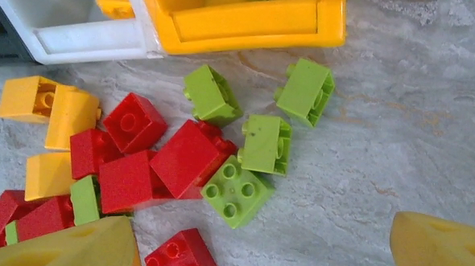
Query: Trimming the picture strip by strip from its top, does the red square seen at <179, 263> survive longer than the green square seen at <234, 191>?
Result: yes
Query: If the gripper sweeps from the far right of the camera view to the far left, does it pass the red square seen at <179, 263> before or after passing its current position?
Result: after
